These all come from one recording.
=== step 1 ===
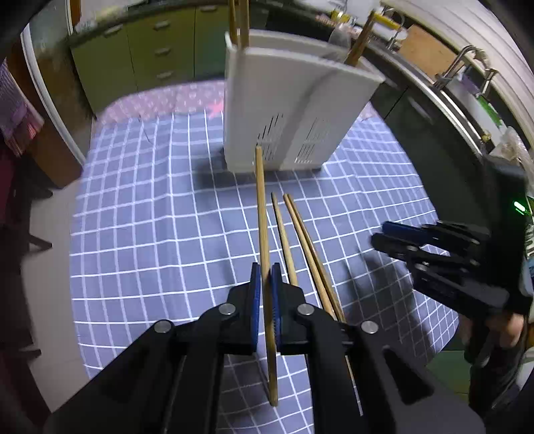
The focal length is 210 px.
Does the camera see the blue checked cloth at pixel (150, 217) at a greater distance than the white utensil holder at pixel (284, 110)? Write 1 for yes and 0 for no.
1
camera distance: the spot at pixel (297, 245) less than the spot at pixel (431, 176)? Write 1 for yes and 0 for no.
1
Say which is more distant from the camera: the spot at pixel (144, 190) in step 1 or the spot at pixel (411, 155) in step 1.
The spot at pixel (411, 155) in step 1.
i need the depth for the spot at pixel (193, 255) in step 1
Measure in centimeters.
19.9 centimeters.
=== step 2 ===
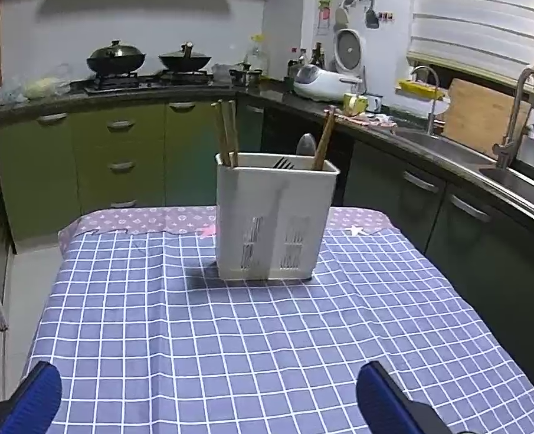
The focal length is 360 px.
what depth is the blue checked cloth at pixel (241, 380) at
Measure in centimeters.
32.8 centimeters.
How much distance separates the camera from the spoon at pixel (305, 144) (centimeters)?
47.4 centimeters.
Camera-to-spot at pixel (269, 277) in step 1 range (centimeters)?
11.9 centimeters.
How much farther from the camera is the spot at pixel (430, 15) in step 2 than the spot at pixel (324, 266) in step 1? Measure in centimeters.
123.6 centimeters.
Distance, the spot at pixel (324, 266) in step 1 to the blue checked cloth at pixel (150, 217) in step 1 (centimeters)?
20.2 centimeters.
